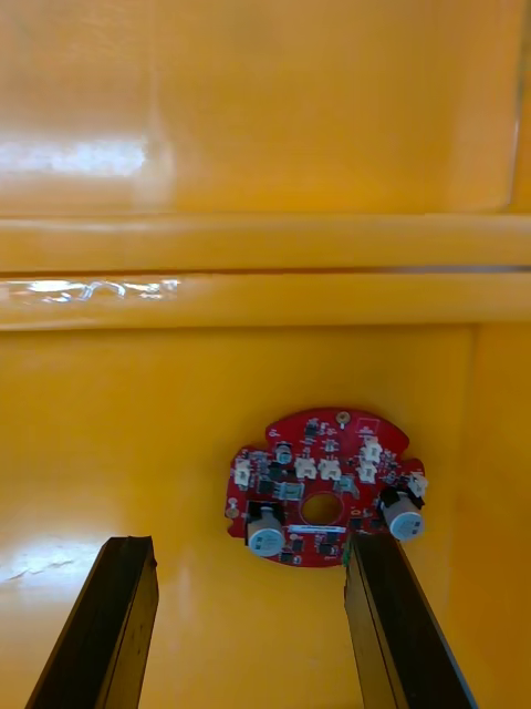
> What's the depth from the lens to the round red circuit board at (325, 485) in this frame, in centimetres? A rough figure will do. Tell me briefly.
About 20 cm from the camera.
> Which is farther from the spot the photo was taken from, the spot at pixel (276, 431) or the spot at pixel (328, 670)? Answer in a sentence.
I'd go with the spot at pixel (328, 670).
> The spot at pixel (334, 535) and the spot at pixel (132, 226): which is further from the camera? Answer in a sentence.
The farther one is the spot at pixel (334, 535).
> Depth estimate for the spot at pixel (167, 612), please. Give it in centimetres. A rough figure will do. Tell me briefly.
22 cm from the camera.
